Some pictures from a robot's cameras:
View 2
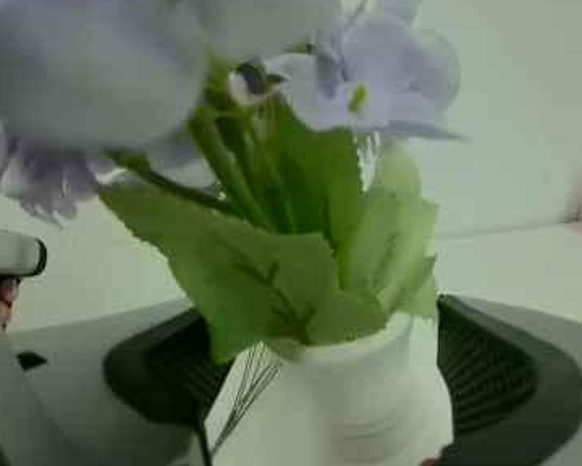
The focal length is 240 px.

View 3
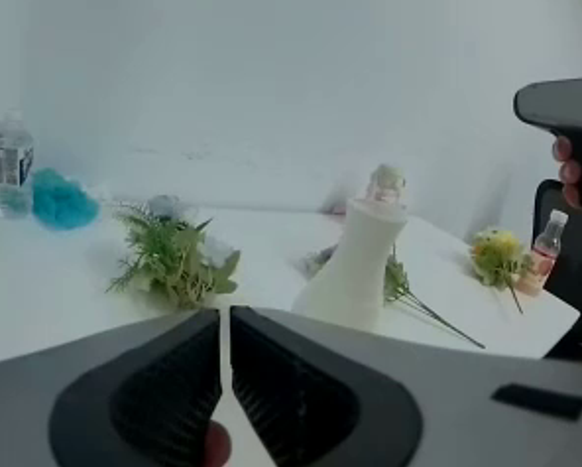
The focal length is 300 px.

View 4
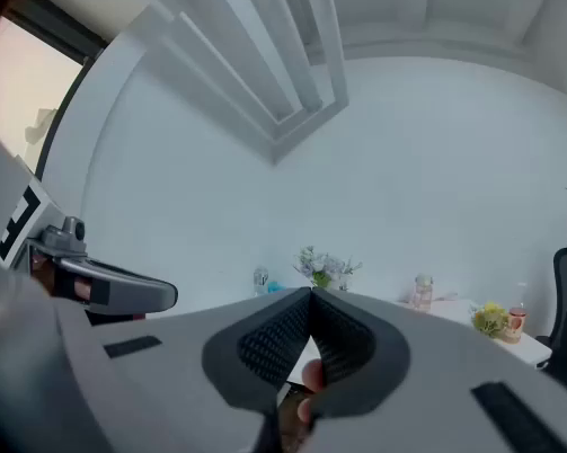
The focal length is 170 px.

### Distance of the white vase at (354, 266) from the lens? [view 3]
296 mm

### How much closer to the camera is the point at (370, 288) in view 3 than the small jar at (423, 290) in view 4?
299 mm

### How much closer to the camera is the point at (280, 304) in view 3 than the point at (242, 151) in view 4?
412 mm

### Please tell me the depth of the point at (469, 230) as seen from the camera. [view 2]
450 mm

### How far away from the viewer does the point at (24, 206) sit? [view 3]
400 mm

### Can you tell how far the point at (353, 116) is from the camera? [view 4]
909 mm

